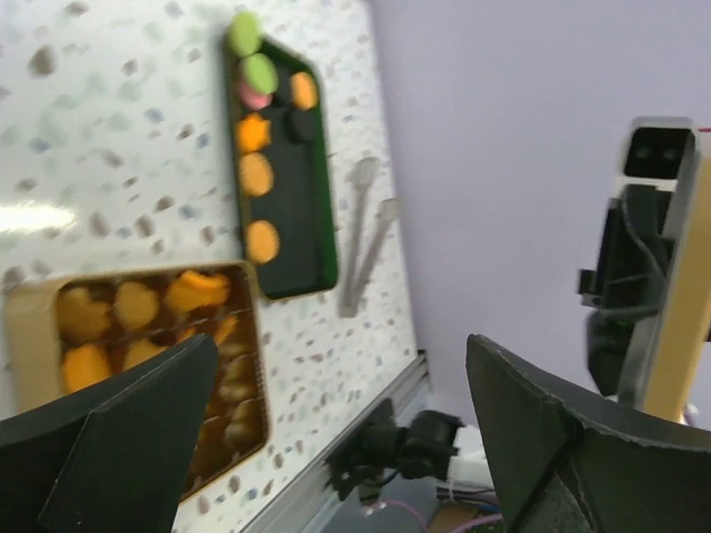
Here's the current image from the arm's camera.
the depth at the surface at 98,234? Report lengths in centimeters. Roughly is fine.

34

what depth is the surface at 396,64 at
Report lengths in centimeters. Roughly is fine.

85

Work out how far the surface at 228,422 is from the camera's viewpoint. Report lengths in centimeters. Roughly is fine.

39

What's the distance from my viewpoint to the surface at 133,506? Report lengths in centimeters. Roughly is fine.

9

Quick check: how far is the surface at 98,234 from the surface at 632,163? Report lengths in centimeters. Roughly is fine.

43

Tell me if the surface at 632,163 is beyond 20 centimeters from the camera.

Yes

